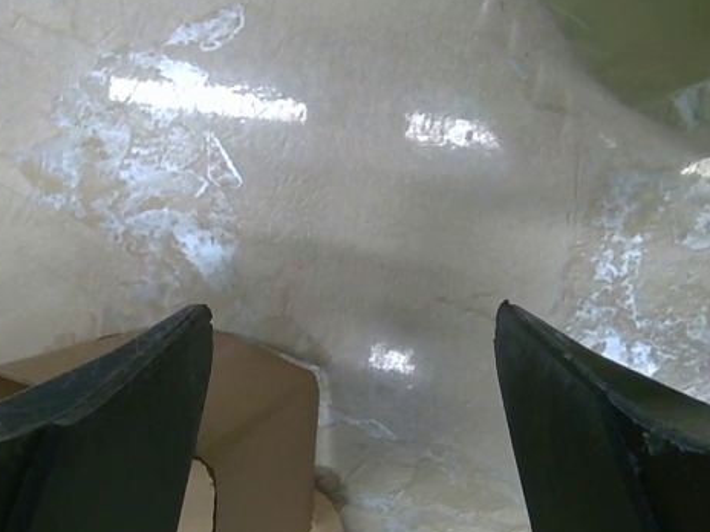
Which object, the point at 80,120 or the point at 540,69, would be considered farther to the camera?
the point at 80,120

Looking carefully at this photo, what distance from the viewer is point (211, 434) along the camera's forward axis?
0.154m

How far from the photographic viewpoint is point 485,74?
0.216 metres

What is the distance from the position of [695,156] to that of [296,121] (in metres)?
0.144

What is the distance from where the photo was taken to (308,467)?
230 millimetres

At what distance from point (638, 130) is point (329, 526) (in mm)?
194

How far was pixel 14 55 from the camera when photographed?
0.245 metres

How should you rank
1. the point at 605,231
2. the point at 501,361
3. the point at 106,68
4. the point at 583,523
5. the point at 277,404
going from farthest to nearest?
1. the point at 106,68
2. the point at 605,231
3. the point at 277,404
4. the point at 501,361
5. the point at 583,523

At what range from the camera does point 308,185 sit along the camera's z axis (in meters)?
0.232

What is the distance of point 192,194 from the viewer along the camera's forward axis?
0.788ft

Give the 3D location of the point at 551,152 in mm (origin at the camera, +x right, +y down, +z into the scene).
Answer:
(71, -41, 215)

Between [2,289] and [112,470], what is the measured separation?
208mm

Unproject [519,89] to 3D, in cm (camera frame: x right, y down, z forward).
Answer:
(5.9, -6.4, 21.4)

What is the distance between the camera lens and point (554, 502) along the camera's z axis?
105 mm

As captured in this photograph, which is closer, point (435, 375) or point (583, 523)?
point (583, 523)

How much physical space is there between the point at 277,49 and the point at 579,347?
0.167m

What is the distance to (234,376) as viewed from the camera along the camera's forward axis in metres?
0.203

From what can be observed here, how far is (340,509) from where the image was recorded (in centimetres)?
24.7

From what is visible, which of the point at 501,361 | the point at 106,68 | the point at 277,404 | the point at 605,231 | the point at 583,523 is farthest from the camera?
the point at 106,68

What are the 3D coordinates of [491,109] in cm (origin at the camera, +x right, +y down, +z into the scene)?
(5.0, -5.7, 21.7)

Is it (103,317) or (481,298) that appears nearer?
(481,298)

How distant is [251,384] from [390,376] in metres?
0.060

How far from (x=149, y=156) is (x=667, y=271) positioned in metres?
0.202
